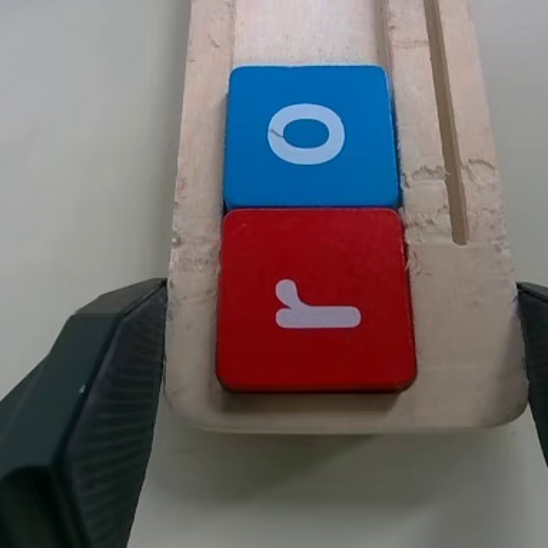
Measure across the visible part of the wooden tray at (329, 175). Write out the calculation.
Real span: about 6.0 cm
Endpoints: (178, 175), (497, 175)
Span in the image = 497 - 178 = 319 px
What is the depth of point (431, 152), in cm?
10.5
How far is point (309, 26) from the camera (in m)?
0.12
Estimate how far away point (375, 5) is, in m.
0.12
